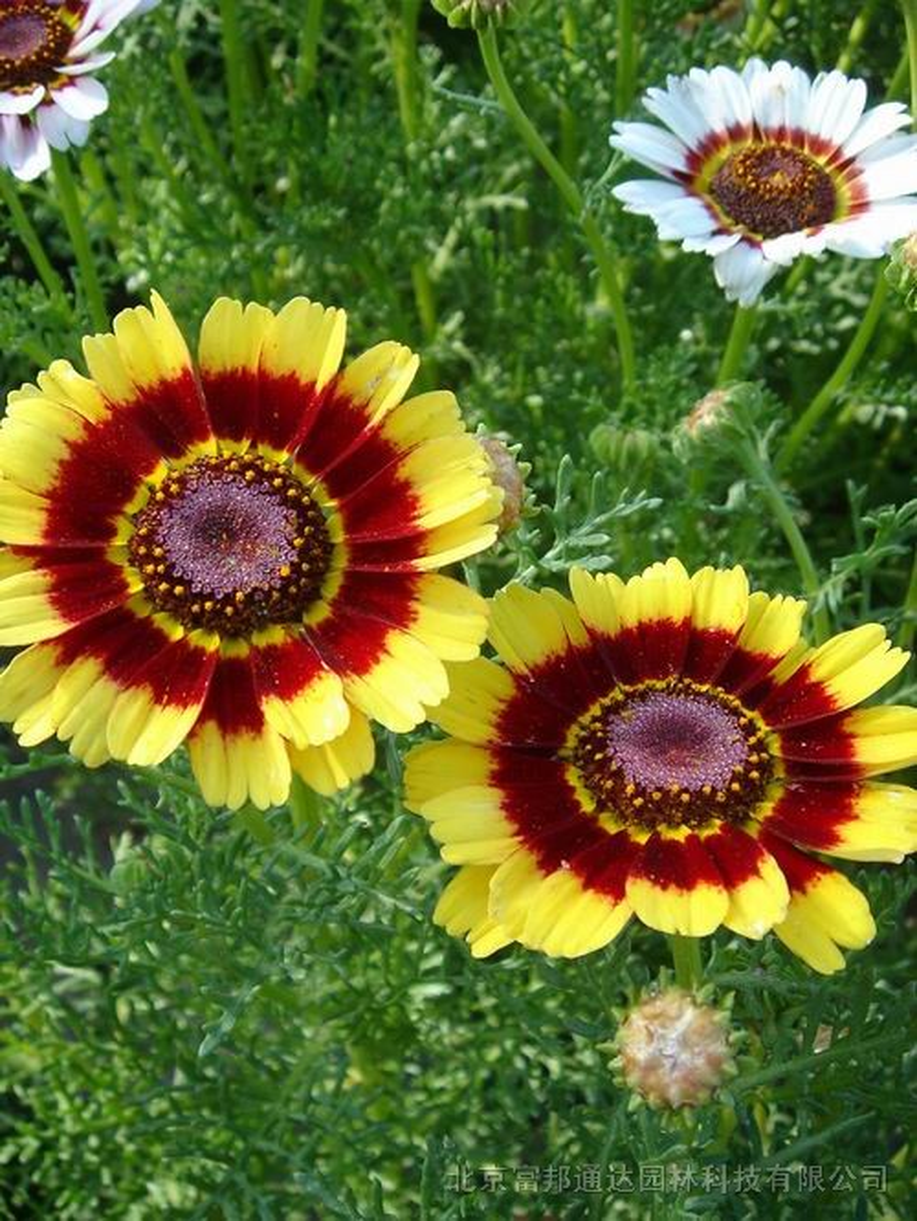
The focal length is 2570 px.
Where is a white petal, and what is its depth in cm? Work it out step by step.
Position in the image: (666, 208)
Endpoints: (615, 187), (714, 230)
Size in pixels = √((714 − 615)² + (230 − 187)²) = 108 px
True size ≈ 1.6 cm
Depth = focal length × true size ÷ size in pixels = 2570 × 1.6 ÷ 108 = 38.1 cm
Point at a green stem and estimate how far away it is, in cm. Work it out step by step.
Position in the image: (567, 197)
Endpoints: (483, 32), (633, 380)
Size in pixels = √((633 − 483)² + (380 − 32)²) = 379 px
True size ≈ 5.8 cm
Depth = focal length × true size ÷ size in pixels = 2570 × 5.8 ÷ 379 = 39.3 cm
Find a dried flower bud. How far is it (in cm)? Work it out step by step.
Position in the image: (673, 1049)
Endpoints: (657, 994), (692, 1104)
Size in pixels = √((692 − 657)² + (1104 − 994)²) = 115 px
True size ≈ 1.4 cm
Depth = focal length × true size ÷ size in pixels = 2570 × 1.4 ÷ 115 = 31.3 cm
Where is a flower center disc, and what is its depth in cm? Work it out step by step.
Position in the image: (232, 545)
Endpoints: (129, 545), (331, 547)
Size in pixels = √((331 − 129)² + (547 − 545)²) = 202 px
True size ≈ 2.5 cm
Depth = focal length × true size ÷ size in pixels = 2570 × 2.5 ÷ 202 = 31.8 cm
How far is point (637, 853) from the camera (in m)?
0.31
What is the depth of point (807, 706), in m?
0.32
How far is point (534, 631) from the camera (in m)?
0.32
